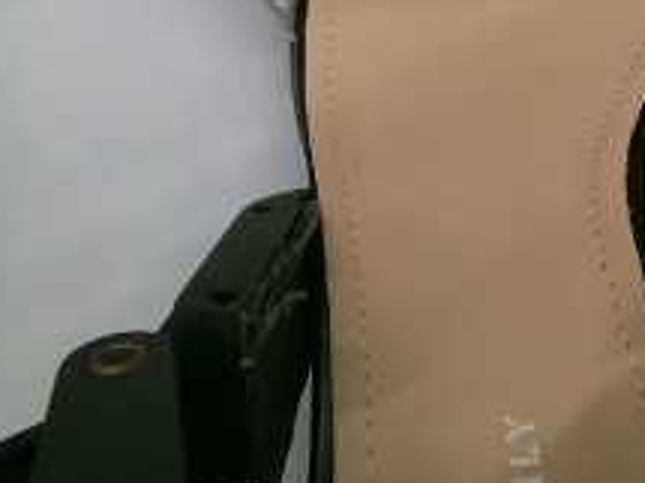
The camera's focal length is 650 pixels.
**Question:** Where along the depth axis is the spot at pixel (x=22, y=277), counting from the camera in centimetres? Number only.
**Answer:** 13.9

**Question:** Under 16 centimetres from the camera, the spot at pixel (x=463, y=70)? (yes/no)
**Answer:** Yes.

**Question:** Which of the spot at pixel (x=541, y=442) and the spot at pixel (x=193, y=178) is at the greater distance from the camera?
**Answer:** spot at pixel (x=193, y=178)

